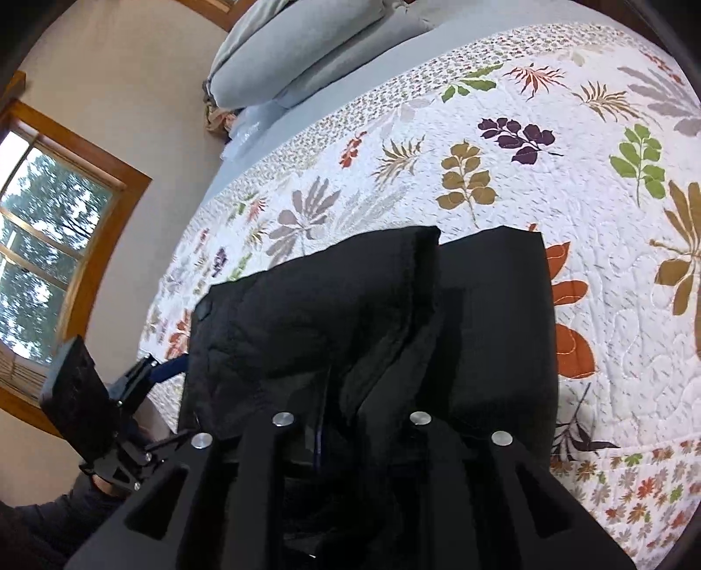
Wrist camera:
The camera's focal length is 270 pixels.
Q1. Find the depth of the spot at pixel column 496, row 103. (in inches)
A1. 8.6 inches.

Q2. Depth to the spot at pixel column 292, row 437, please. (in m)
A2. 0.072 meters.

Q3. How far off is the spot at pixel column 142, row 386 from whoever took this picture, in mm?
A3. 201 millimeters.

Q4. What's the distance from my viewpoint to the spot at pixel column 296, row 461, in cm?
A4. 6.3 centimeters.

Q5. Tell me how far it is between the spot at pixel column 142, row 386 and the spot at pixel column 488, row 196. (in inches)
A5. 14.5 inches.

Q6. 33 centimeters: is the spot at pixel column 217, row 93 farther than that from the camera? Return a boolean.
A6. True

